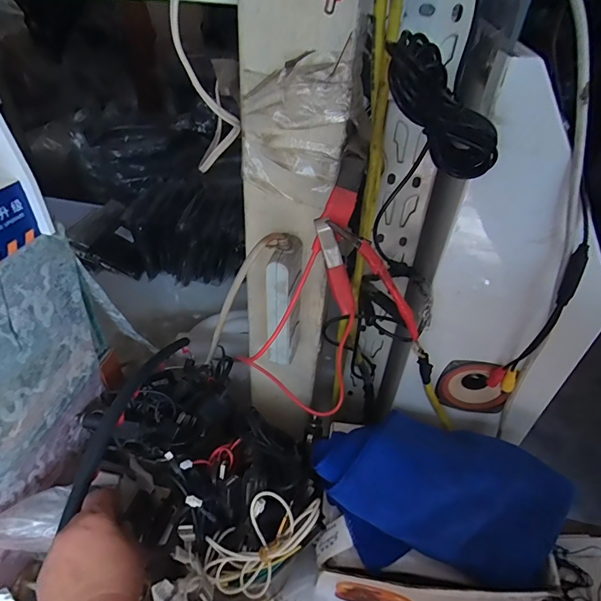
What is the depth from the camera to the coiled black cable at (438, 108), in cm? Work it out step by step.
Opposite edges: (390, 42), (485, 173)
Actual size parallel to the image plane: about 9.6 cm
Size in the image = sqrt((485 - 390)^2 + (173 - 42)^2) = 162 px
Focal length: about 410 px
Depth = focal length * actual size / size in the image = 410 * 9.6 / 162 = 24.3 cm
